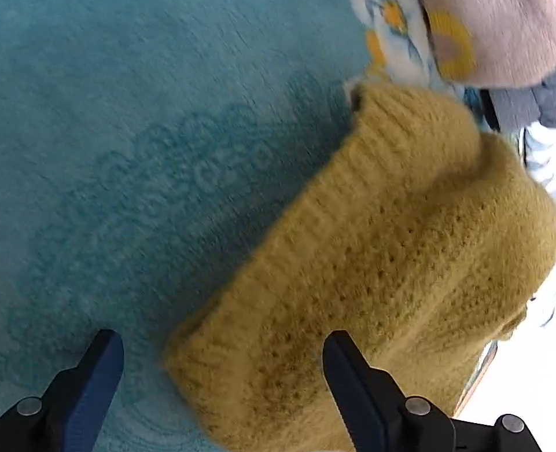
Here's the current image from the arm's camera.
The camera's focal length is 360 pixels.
[INFO] lens-to-surface at 356,359 distance (cm): 9.4
[INFO] closer one (the surface at 76,223, the surface at 370,223): surface at 76,223
[INFO] the surface at 35,408 range from camera (cm): 5.9
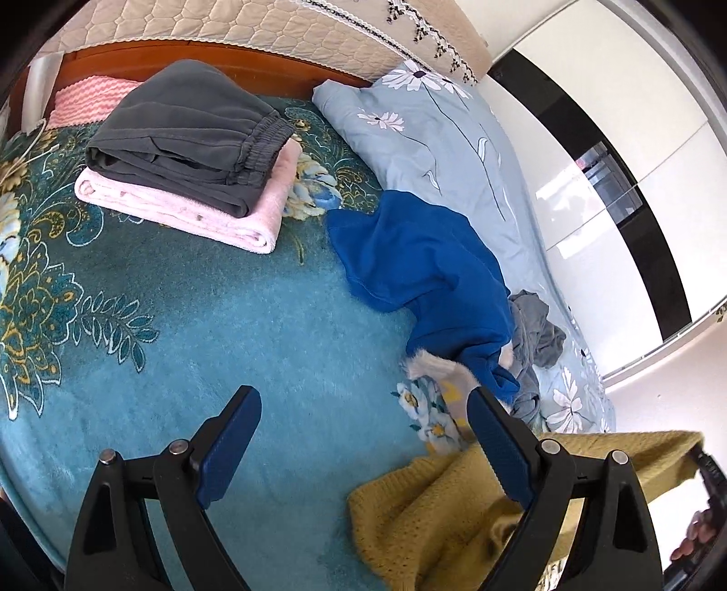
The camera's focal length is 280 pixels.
[INFO] lens-to-surface at 417,259 distance (cm): 41.7
[INFO] closer one (the surface at 163,113, the surface at 493,413): surface at 493,413
[INFO] the surface at 369,502 range from camera (cm): 23.4
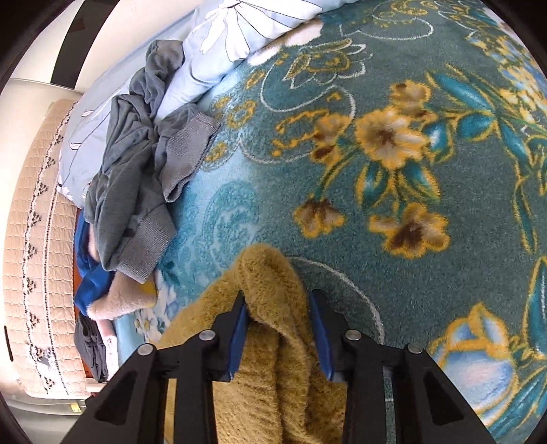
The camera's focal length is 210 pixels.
[INFO] lens-to-surface at 298,397 distance (cm): 8.6
[INFO] closer one (the surface at 317,65, the surface at 379,207): surface at 379,207
[INFO] the surface at 249,292 range from camera (cm): 10.0
